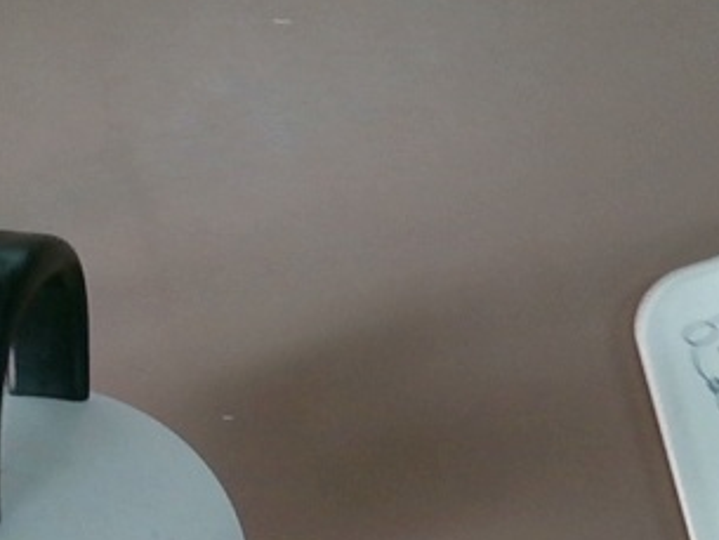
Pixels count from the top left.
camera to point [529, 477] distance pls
54.0 centimeters

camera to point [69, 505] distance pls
12.4 centimeters

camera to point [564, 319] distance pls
53.6 centimeters

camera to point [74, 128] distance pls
51.1 centimeters

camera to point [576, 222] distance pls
53.3 centimeters

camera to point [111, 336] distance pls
51.9 centimeters

